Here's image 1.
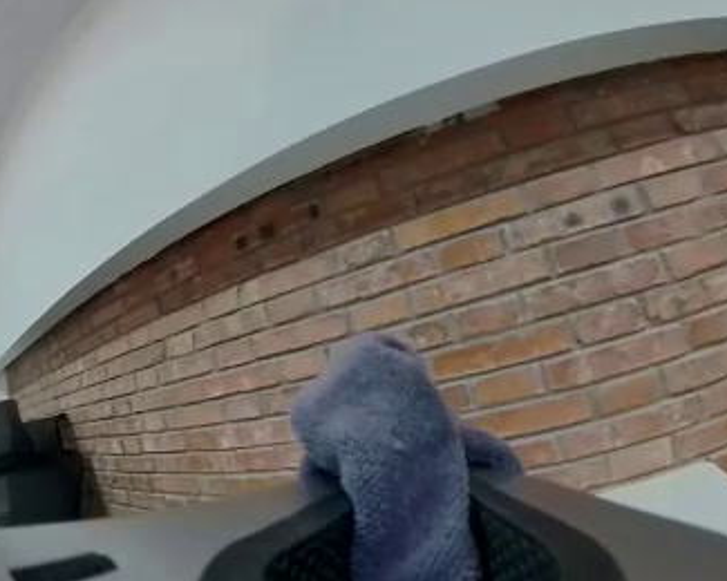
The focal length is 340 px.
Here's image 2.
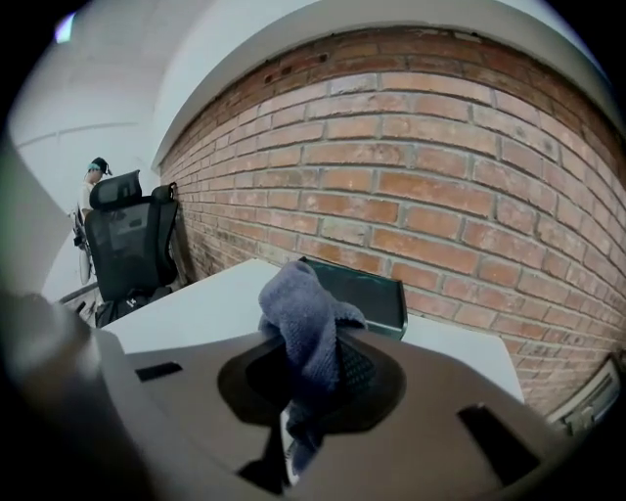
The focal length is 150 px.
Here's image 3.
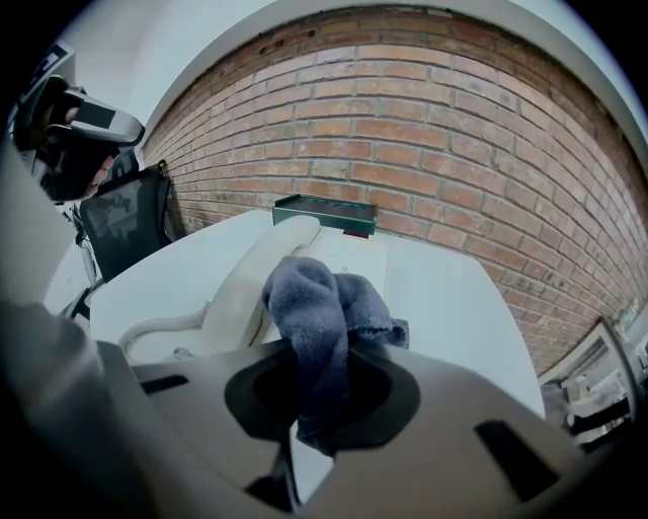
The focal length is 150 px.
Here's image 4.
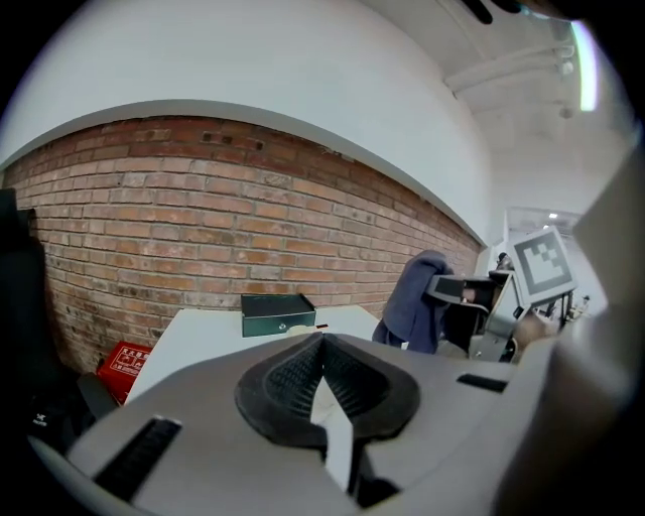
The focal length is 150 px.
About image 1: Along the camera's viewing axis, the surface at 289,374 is 0.673 m out.
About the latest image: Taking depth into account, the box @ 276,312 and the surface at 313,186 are 0.488 m apart.
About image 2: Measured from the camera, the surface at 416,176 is 0.231 m away.
